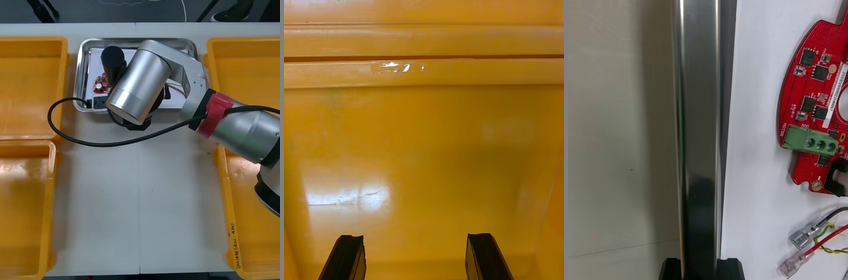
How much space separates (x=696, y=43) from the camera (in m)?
0.063

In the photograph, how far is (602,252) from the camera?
11.5 cm

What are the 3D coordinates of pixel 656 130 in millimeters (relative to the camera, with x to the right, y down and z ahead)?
(-24, -4, 109)

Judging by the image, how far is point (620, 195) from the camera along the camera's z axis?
0.362ft

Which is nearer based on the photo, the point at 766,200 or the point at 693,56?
the point at 693,56

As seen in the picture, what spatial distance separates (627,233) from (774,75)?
116 millimetres

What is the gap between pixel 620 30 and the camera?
0.095 m

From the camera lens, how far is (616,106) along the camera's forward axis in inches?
3.98

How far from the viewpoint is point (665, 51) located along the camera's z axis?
102 mm

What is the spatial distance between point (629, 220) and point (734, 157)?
0.221 feet

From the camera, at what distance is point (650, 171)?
11.3cm

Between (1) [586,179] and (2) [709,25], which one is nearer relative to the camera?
(2) [709,25]

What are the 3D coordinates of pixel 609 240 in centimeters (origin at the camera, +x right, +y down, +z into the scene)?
(-5.1, 5.2, 11.4)

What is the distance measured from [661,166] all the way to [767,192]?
0.073 m

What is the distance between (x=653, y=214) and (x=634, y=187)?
0.019 m

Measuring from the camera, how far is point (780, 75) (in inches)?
5.14

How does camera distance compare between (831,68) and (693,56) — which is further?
(831,68)

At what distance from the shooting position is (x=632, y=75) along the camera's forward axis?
0.101m

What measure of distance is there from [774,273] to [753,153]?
100 millimetres

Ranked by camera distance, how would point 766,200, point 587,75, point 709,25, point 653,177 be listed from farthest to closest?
1. point 766,200
2. point 653,177
3. point 587,75
4. point 709,25

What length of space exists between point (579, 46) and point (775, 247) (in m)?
0.167

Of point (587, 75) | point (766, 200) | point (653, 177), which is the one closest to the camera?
point (587, 75)

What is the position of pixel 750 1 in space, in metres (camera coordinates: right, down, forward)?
(0.021, -0.068, 0.117)
